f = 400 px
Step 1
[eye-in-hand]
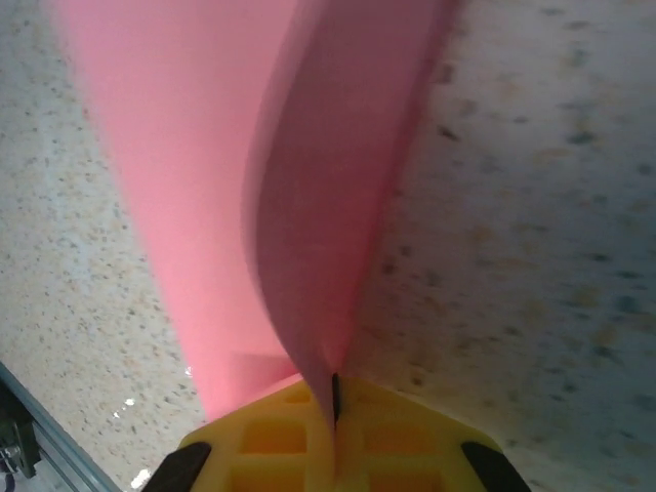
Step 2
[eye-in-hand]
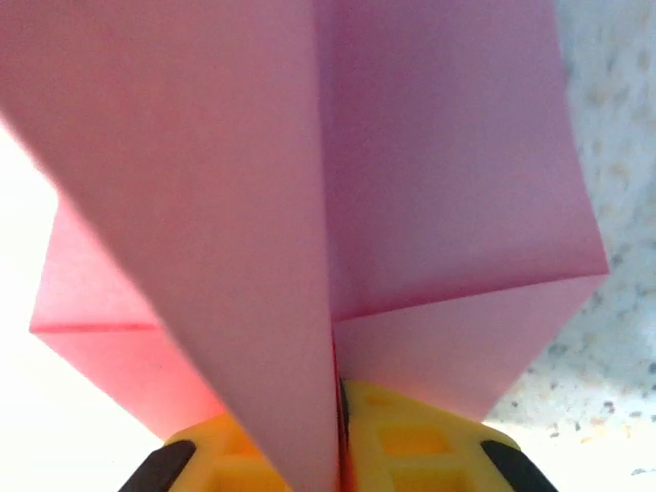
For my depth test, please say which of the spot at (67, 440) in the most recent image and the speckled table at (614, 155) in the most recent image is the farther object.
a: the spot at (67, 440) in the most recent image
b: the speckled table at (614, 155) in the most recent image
a
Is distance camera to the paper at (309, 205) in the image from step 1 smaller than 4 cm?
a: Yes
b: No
b
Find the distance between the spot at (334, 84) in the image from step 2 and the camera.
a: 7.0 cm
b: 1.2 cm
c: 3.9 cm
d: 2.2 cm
a
